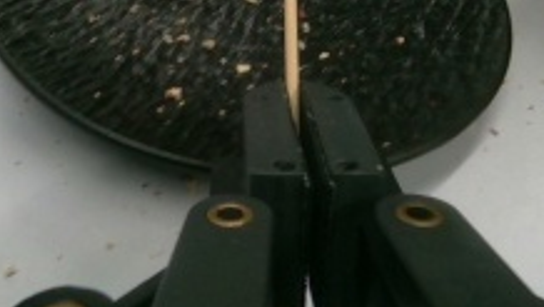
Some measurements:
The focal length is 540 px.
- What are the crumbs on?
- A dark round plate and the pale surface around it
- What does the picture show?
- A black gripper holds a thin wooden stick above a dark, textured round plate scattered with crumbs on a pale surface.
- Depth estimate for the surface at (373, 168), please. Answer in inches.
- 2.9 inches
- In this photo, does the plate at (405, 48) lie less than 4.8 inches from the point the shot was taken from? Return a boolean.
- false
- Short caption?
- Gripper holding a thin stick over a dark plate
